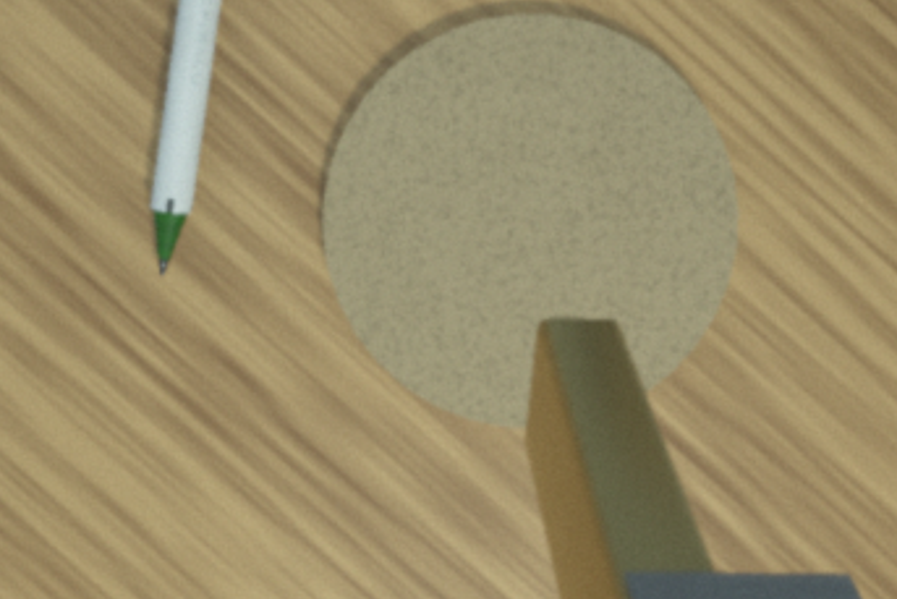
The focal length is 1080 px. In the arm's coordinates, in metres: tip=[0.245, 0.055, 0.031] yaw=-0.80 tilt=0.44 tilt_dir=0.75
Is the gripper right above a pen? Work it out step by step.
Pen: at (197, 22)
Going straight down, the gripper lands at: (283, 261)
Gap right in the image ≈ -0.019 m
Gap up in the image ≈ 0.055 m
Image right, in the arm's axes = (cos(yaw), sin(yaw)) = (cos(-0.80), sin(-0.80)) = (0.697, -0.717)
Image up, in the arm's axes = (-sin(yaw), cos(yaw)) = (0.717, 0.697)
Move = gap right · image right + gap up · image up = -0.019 · (0.697, -0.717) + 0.055 · (0.717, 0.697) = (0.026, 0.052) m
New position = tip + move = (0.245, 0.055) + (0.026, 0.052) = (0.271, 0.107) m
Length of the move = √(0.026² + 0.052²) = 0.058 m
Lined up (within 0.02 m)? 0.058 ≥ 0.02, so no
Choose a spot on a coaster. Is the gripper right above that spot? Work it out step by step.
Coaster: at (526, 207)
Going straight down, the gripper lands at: (283, 261)
Gap right in the image ≈ 0.056 m
Gap up in the image ≈ 0.013 m
Image right, in the arm's axes = (cos(yaw), sin(yaw)) = (cos(-0.80), sin(-0.80)) = (0.697, -0.717)
Image up, in the arm's axes = (-sin(yaw), cos(yaw)) = (0.717, 0.697)
Move = gap right · image right + gap up · image up = 0.056 · (0.697, -0.717) + 0.013 · (0.717, 0.697) = (0.048, -0.031) m
New position = tip + move = (0.245, 0.055) + (0.048, -0.031) = (0.293, 0.024) m
Length of the move = √(0.048² + (-0.031)²) = 0.057 m
Lined up (within 0.02 m)? 0.057 ≥ 0.02, so no
